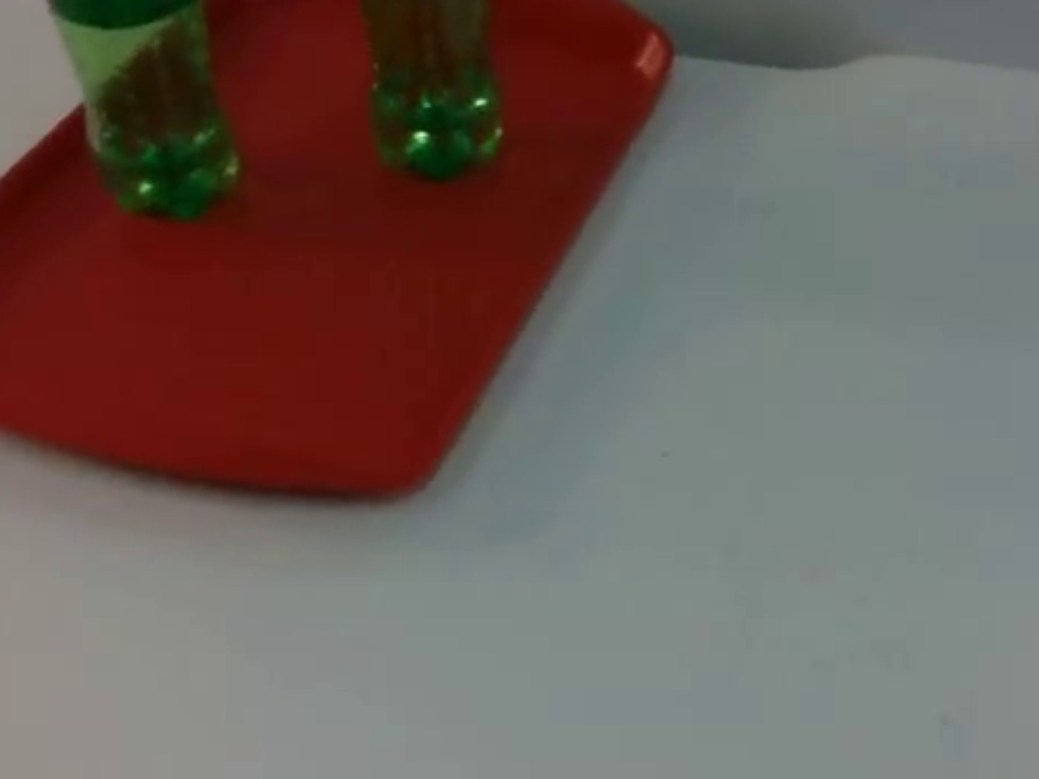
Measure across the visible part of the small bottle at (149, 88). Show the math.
Actual size ≈ 5.4 cm
Endpoints: (85, 103), (211, 74)
Apparent size = sqrt((211 - 85)^2 + (103 - 74)^2) = 129 px
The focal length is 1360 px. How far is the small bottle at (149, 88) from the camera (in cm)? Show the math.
Depth = focal length * actual size / apparent size = 1360 * 5.4 / 129 = 56.9 cm
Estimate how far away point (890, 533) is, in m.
0.509
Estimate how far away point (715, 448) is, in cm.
53.7
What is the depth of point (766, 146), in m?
0.671
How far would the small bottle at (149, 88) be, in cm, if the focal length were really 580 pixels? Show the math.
Depth = focal length * actual size / apparent size = 580 * 5.4 / 129 = 24.3 cm
